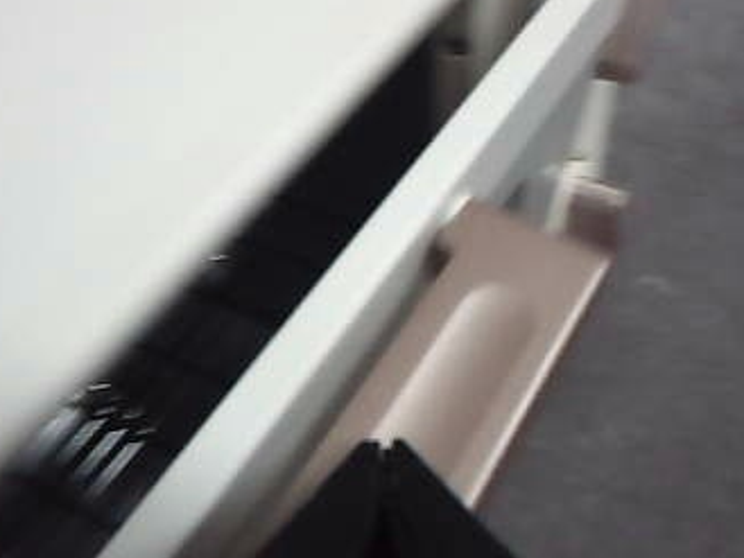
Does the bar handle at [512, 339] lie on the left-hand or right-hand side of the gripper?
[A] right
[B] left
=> A
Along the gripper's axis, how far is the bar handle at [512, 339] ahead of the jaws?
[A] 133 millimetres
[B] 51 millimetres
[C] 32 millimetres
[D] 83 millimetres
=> C
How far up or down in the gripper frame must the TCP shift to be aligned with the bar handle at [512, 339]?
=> Up by 9 millimetres
